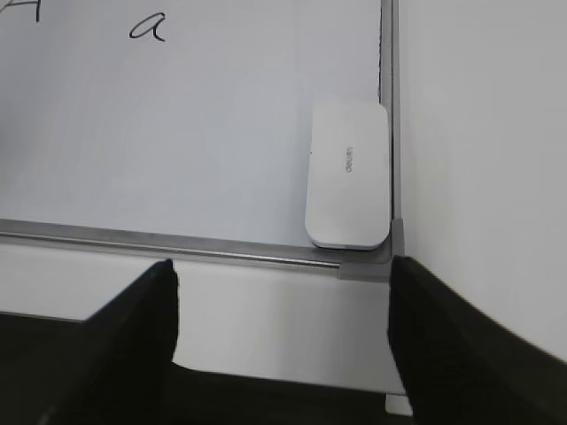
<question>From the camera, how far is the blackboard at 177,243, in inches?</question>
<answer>13.8</answer>
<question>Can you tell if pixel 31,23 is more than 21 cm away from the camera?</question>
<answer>yes</answer>
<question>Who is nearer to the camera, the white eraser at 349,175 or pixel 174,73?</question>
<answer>white eraser at 349,175</answer>
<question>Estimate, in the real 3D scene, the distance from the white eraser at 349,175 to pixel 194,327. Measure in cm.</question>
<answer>16.3</answer>
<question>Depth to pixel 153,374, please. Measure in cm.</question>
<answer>10.0</answer>
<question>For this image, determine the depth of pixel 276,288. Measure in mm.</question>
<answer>333</answer>
